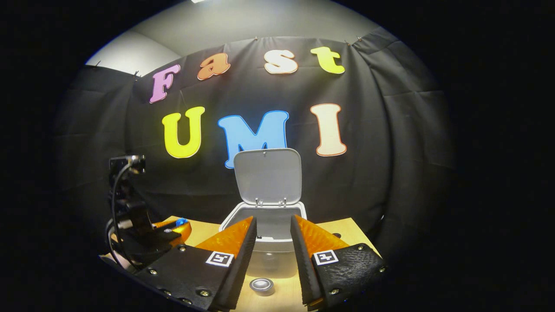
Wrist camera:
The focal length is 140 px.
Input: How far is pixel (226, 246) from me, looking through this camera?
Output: Roughly 78 millimeters from the viewpoint.
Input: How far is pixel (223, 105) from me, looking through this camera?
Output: Roughly 622 millimeters from the viewpoint.
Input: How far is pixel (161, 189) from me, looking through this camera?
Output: Roughly 660 millimeters from the viewpoint.
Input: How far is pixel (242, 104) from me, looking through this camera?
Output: Roughly 624 millimeters from the viewpoint.
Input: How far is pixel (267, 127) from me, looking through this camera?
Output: Roughly 637 millimeters from the viewpoint.
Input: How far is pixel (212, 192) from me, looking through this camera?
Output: Roughly 672 millimeters from the viewpoint.
